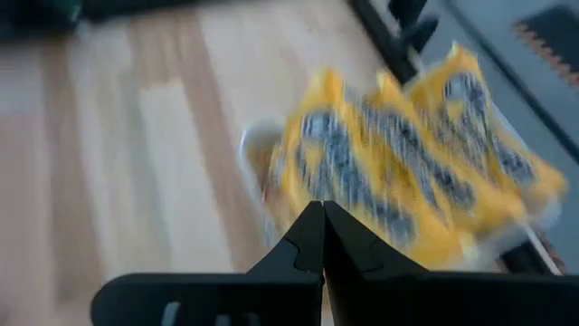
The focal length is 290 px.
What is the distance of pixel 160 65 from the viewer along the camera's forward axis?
315 mm

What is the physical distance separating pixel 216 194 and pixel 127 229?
0.077 m

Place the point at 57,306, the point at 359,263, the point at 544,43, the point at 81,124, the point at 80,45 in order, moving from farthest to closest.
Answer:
the point at 544,43 > the point at 80,45 > the point at 81,124 > the point at 57,306 > the point at 359,263

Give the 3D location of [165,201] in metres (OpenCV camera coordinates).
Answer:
(-0.113, 0.032, 0.253)

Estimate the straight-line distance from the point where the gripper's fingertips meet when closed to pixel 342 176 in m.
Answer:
0.050

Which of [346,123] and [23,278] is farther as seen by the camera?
[23,278]

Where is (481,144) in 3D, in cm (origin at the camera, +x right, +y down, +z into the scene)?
(12.0, -1.3, 18.9)

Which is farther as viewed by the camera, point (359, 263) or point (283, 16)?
point (283, 16)

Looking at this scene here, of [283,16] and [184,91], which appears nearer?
[184,91]

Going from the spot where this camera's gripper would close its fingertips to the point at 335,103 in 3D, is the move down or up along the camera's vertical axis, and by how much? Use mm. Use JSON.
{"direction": "up", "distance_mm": 52}

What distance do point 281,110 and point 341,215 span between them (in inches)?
8.80

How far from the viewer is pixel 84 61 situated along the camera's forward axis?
1.021 ft

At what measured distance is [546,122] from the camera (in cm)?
133.3

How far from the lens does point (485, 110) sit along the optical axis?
19.7 cm

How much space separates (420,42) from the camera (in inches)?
12.99

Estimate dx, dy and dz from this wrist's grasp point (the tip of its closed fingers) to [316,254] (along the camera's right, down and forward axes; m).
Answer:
(-0.006, 0.002, -0.042)

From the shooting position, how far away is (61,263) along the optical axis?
22.6 centimetres

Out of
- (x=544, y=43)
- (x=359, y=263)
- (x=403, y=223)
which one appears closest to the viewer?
(x=359, y=263)

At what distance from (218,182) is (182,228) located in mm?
49

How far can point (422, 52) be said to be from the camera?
335 millimetres

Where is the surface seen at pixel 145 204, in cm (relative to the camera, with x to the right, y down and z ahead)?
(-12.9, 3.4, 25.0)

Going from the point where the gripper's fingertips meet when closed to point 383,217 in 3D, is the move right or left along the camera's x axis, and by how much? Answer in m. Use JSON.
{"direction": "right", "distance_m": 0.033}

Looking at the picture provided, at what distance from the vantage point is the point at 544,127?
1.322 meters

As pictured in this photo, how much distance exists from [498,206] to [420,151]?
5.5cm

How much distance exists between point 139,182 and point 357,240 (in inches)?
9.43

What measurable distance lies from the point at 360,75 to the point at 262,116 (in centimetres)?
12.2

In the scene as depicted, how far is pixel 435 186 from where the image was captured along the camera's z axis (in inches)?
6.35
